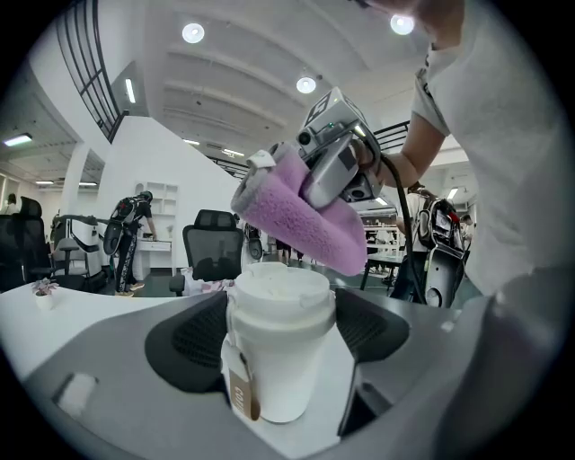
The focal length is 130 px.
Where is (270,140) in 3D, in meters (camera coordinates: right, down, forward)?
(-0.715, -4.889, 6.760)

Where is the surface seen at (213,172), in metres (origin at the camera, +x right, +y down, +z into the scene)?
(-1.756, -1.384, 3.028)

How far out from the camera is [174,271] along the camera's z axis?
7.537ft

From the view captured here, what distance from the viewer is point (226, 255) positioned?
3.613 feet

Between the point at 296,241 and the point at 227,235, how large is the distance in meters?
1.174

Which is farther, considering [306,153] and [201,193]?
[201,193]

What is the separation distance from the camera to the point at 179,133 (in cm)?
517.6

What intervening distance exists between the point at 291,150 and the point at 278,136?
797.9cm

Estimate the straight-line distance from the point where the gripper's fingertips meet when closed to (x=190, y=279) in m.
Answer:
1.033

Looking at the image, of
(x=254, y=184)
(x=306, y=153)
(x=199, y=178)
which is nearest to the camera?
(x=254, y=184)

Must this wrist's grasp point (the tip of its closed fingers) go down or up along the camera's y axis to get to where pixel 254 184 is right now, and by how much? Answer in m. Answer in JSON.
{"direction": "up", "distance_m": 0.079}

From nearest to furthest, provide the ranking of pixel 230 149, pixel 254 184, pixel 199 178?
1. pixel 254 184
2. pixel 199 178
3. pixel 230 149

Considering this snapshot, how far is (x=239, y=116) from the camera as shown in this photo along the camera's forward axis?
498.6 centimetres

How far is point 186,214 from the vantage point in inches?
101.84

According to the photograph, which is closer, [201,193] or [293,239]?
[293,239]

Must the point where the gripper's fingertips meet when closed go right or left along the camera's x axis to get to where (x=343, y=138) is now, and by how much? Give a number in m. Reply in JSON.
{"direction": "right", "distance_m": 0.056}

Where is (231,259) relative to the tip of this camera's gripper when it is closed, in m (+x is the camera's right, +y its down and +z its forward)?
(-0.463, 0.217, 1.007)

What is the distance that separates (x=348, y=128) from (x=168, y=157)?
12.284 feet

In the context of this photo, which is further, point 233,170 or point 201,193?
point 233,170

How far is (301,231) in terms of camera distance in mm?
93

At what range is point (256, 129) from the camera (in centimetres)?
588.6

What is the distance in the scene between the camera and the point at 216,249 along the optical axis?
106.7 centimetres

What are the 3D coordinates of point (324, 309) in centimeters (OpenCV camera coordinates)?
(3.1, 6.1, 9.0)

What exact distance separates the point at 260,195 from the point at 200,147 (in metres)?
8.882

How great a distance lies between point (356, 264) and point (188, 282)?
1.047m

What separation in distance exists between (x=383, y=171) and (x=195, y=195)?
3.420 metres

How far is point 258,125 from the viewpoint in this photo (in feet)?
18.386
